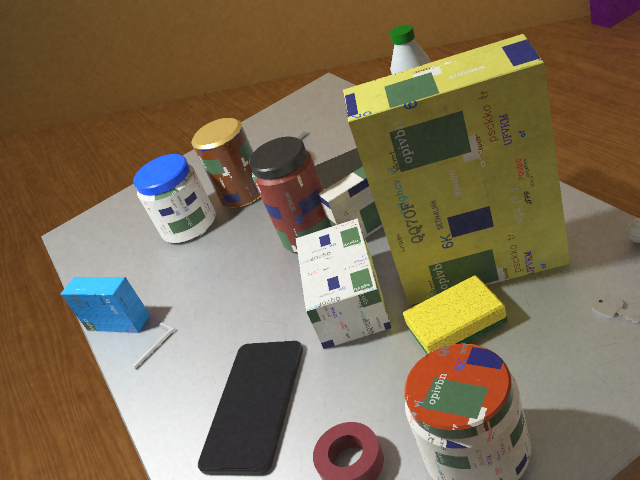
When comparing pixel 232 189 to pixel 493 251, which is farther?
pixel 232 189

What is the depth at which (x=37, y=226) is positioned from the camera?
292.2 centimetres

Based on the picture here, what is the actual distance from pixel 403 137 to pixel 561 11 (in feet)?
8.293

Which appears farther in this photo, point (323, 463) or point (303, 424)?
point (303, 424)

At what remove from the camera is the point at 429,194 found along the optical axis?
2.203 ft

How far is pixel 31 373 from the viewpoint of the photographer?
219.4cm

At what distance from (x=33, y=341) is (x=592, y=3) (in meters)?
2.368

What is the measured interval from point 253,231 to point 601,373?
49.3 cm

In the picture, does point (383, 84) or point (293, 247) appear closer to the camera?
point (383, 84)

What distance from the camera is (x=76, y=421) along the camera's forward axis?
196.9cm

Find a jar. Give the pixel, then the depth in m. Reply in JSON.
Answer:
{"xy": [289, 188], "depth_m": 0.820}

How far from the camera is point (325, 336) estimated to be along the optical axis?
0.738 metres

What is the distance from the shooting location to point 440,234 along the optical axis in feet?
2.302

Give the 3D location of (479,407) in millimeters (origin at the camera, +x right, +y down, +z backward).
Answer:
(118, 124, -523)

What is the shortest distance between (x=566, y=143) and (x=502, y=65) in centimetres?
175.2

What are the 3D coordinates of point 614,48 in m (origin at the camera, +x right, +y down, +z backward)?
(1.075, -0.699, -2.584)

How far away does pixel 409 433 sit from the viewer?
637 mm

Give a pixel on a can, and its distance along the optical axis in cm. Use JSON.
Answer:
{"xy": [227, 161], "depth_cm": 96.2}

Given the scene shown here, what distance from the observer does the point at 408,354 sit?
70.8 cm
